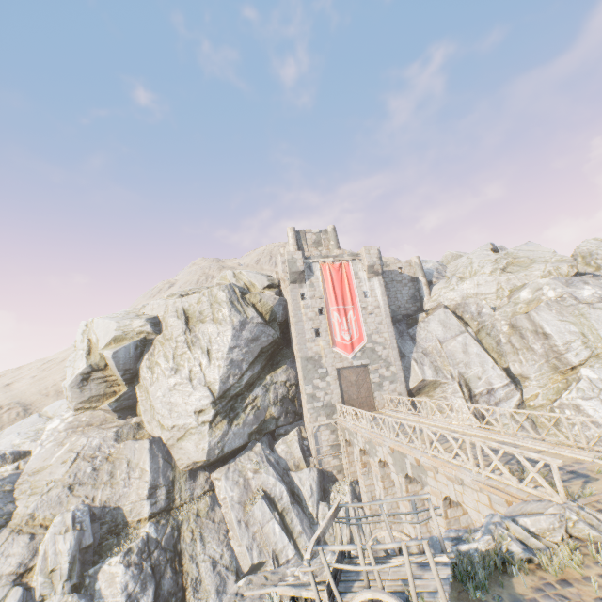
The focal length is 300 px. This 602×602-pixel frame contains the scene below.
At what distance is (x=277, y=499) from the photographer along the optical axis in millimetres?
20625

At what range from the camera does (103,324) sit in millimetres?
27641

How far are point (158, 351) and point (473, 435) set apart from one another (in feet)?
77.4

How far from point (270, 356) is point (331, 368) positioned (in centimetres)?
556

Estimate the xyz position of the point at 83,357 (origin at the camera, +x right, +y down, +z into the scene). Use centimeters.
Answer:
(-1908, 499, 2638)

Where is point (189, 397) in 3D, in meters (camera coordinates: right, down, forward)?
(-8.47, 7.32, 22.86)

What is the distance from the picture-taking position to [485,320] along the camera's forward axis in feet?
93.8

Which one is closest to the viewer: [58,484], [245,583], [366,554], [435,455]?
[366,554]

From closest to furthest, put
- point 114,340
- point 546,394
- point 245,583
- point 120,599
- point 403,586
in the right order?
point 403,586 → point 245,583 → point 120,599 → point 546,394 → point 114,340

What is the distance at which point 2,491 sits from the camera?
63.8 feet

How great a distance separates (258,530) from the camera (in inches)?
765

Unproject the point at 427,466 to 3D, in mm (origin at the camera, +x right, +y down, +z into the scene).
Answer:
(5356, 6988, 12742)

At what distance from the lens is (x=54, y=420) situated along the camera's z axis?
25.2m

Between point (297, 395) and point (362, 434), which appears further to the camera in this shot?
point (297, 395)

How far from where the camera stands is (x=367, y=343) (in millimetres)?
26844

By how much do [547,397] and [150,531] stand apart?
2900 cm

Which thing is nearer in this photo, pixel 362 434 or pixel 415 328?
pixel 362 434

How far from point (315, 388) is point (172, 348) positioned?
12380mm

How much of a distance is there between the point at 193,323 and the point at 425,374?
21081 millimetres

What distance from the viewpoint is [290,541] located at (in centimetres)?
1912

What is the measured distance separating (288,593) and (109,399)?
1046 inches

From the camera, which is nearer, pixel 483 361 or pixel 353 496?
pixel 353 496

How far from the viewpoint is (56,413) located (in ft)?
104
